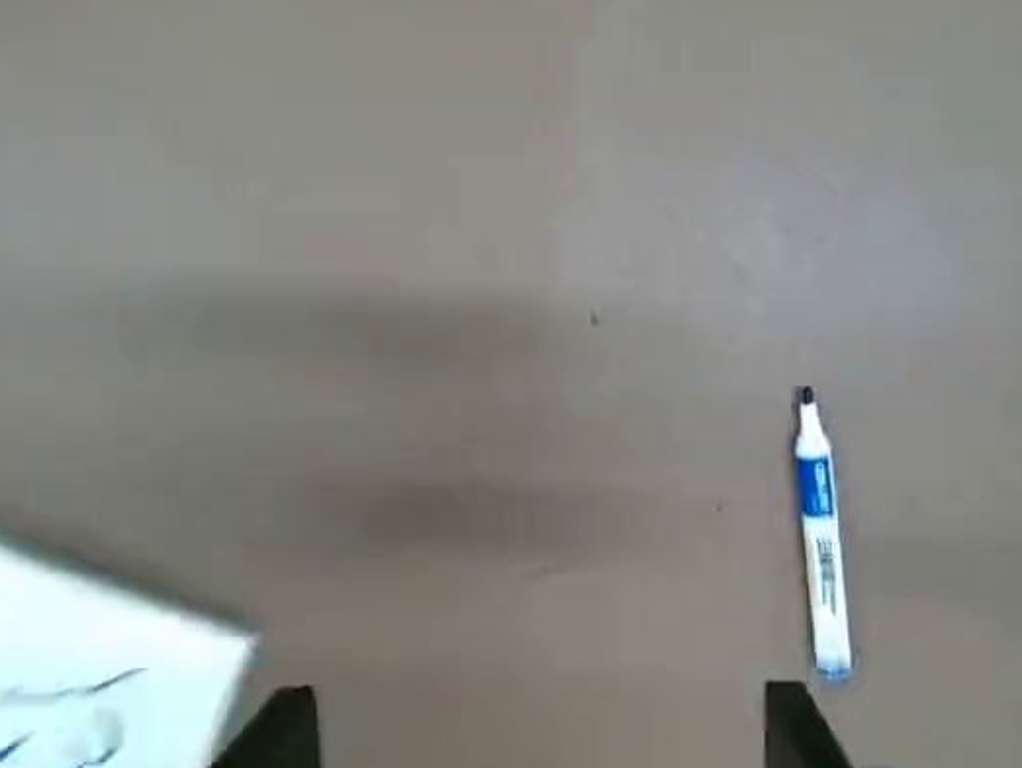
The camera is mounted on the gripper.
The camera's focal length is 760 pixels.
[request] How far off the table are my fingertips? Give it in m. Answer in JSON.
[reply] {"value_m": 0.19}
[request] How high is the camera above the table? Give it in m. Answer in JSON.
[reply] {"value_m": 0.34}
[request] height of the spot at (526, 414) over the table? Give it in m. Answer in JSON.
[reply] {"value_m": 0.00}
